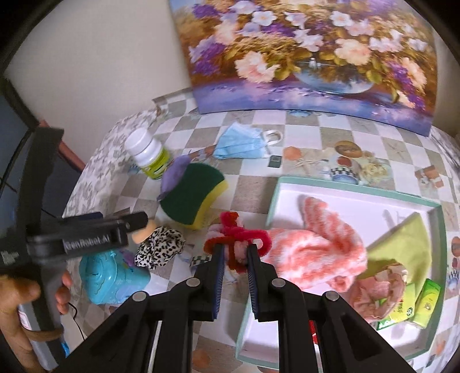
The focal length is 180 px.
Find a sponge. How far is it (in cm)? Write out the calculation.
Location: (201, 183)
Endpoints: (177, 221), (211, 166)
Span in the image = √((211 - 177)² + (221 - 166)²) = 65 px
Real span ≈ 9.6 cm
Distance = focal length × real span / span in the image = 180 × 9.6 / 65 = 26.6 cm
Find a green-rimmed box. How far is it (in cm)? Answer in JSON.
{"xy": [363, 206], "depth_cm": 19.7}
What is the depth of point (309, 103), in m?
0.295
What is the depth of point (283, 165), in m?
0.264
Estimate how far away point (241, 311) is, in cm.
18.7
